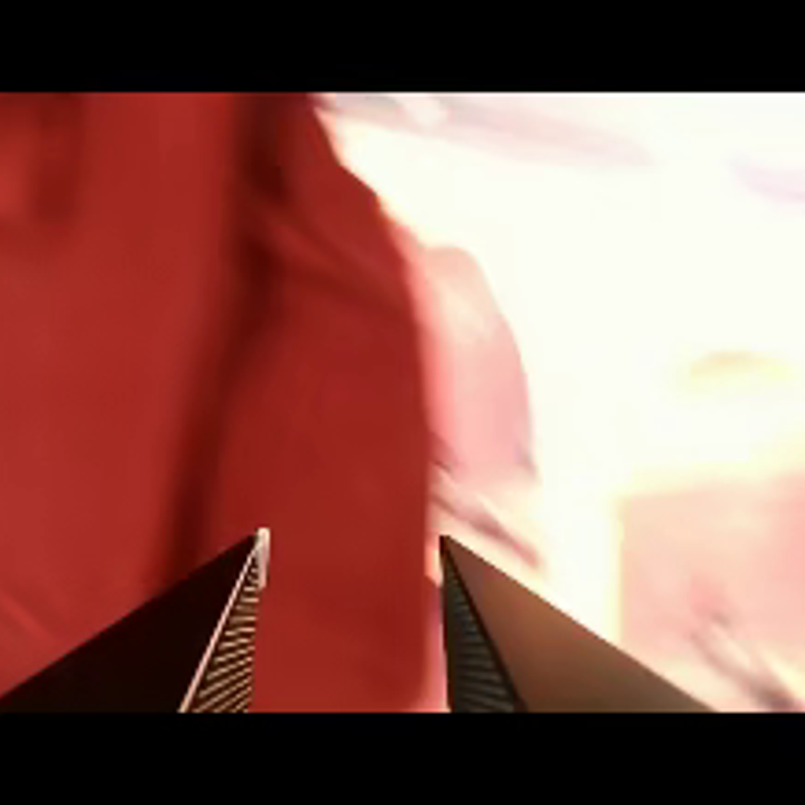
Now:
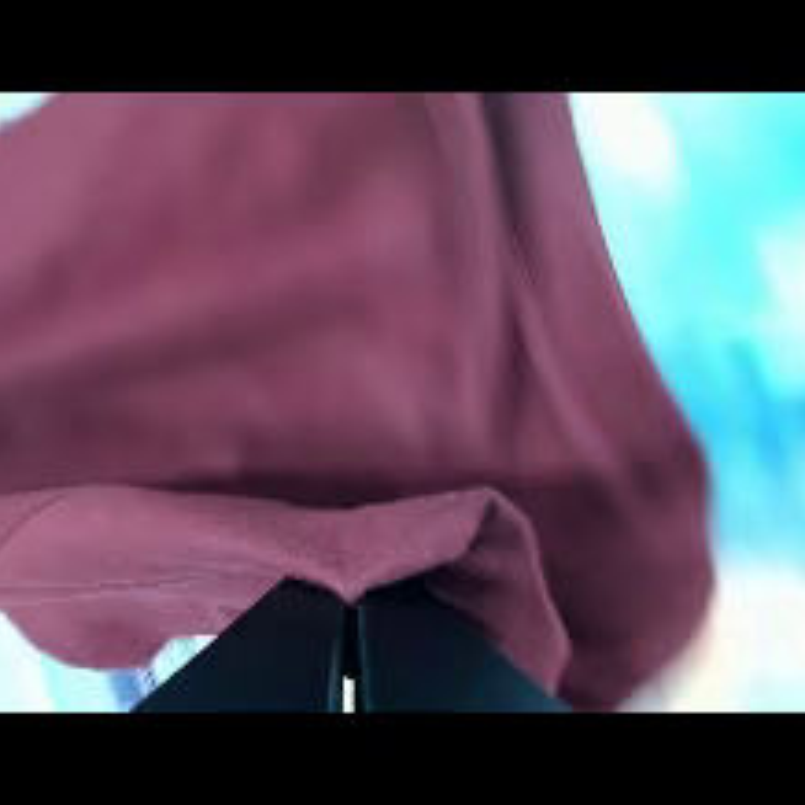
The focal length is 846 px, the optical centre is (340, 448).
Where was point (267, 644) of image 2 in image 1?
on the gripper
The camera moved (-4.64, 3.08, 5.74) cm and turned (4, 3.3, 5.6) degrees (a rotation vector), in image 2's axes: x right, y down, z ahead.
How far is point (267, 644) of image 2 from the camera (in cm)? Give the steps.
Match in image 1: it moves with the camera, so can't triangulate
Depth ≈ 14.2 cm
